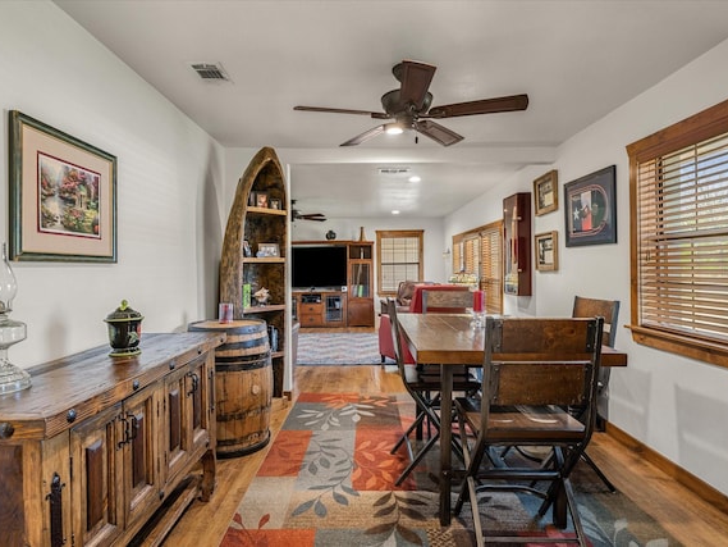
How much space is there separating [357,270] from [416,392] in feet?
22.0

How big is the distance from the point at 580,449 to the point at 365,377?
3174mm

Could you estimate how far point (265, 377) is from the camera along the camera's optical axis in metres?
2.81

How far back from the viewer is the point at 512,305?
5.20 m

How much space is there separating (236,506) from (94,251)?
1.49 metres

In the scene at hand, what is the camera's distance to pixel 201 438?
82.1 inches

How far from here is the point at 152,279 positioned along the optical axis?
259 cm

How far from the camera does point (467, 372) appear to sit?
2920mm

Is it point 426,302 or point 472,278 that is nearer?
point 426,302

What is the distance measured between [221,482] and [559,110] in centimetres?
339

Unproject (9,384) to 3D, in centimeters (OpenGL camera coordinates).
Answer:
(-106, -33, -121)

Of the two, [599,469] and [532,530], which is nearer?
[532,530]

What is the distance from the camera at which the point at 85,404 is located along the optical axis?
1.16m

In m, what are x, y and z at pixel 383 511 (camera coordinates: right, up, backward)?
(0.10, -1.21, -2.12)

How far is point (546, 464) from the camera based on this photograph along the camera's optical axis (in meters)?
2.34

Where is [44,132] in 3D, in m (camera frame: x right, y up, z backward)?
(-1.32, 0.58, -1.67)

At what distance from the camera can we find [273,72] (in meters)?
2.41

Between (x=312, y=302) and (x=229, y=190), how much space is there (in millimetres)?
5082

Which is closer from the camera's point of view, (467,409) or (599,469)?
(467,409)

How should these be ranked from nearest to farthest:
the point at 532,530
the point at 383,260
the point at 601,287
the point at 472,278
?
1. the point at 532,530
2. the point at 601,287
3. the point at 472,278
4. the point at 383,260

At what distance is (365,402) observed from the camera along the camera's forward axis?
3.83 meters

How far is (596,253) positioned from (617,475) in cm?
164

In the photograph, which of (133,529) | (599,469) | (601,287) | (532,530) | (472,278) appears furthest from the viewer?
(472,278)
